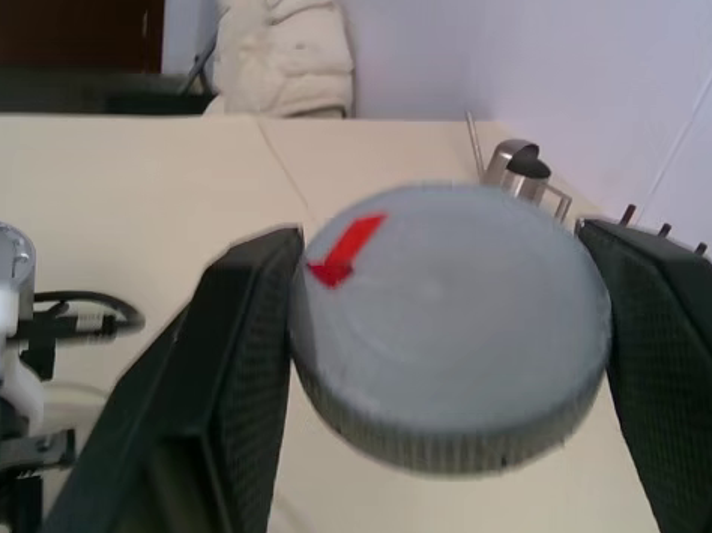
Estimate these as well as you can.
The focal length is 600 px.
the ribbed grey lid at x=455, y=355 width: 45 millimetres.
